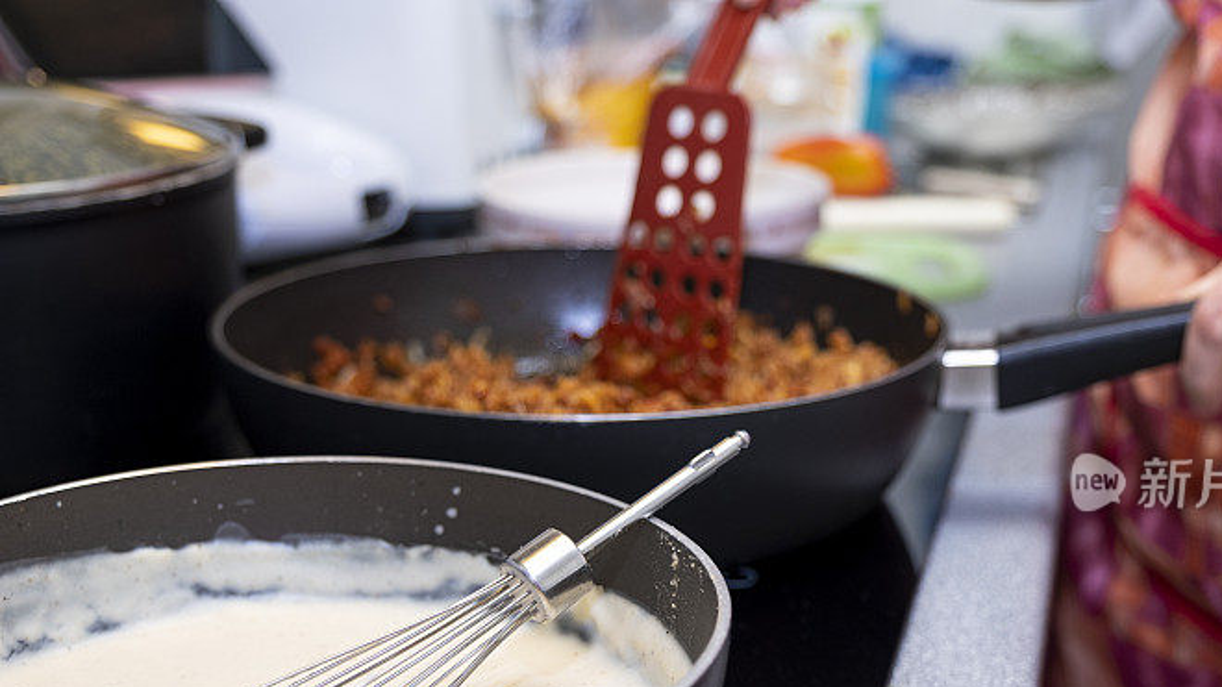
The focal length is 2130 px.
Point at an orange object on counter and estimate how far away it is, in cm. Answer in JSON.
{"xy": [845, 162], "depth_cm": 139.7}
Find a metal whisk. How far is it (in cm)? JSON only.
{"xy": [402, 660], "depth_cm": 64.4}
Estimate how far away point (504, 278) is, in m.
0.934
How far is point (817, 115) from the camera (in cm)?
160.7
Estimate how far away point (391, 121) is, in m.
1.154
